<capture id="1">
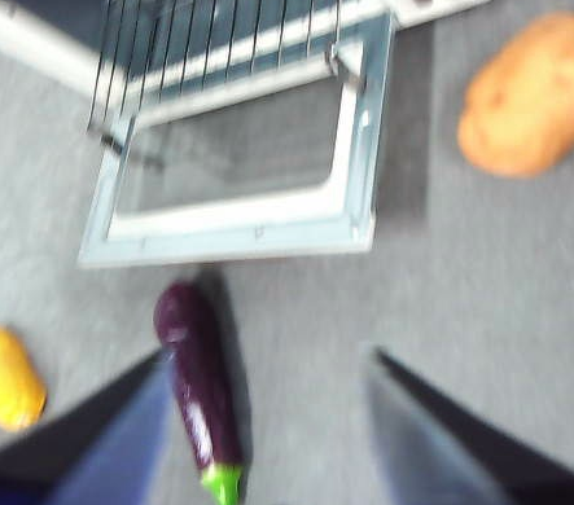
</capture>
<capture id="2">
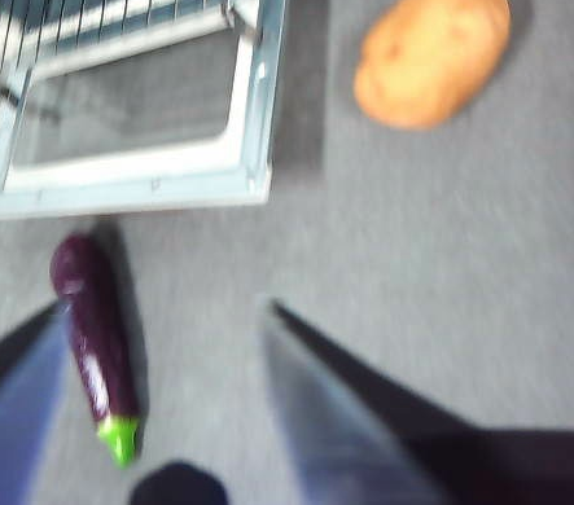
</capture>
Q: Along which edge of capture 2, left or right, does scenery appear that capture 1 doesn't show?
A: right
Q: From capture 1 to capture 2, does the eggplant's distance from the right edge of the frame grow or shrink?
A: grow
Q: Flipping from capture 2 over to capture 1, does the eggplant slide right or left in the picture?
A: right
